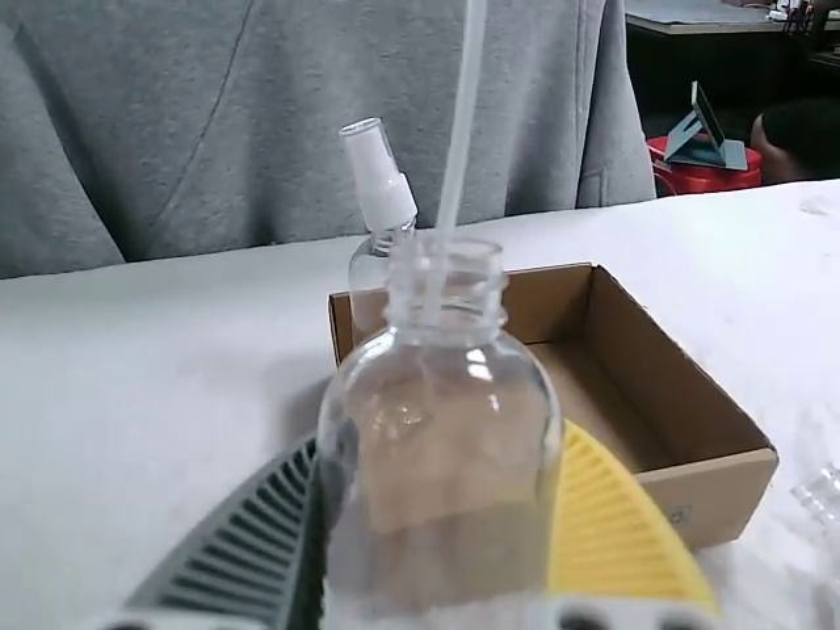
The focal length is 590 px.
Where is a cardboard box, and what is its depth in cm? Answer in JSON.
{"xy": [656, 408], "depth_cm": 30.1}
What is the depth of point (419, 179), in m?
0.478
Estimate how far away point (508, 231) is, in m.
0.504
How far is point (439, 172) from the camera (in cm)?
47.9
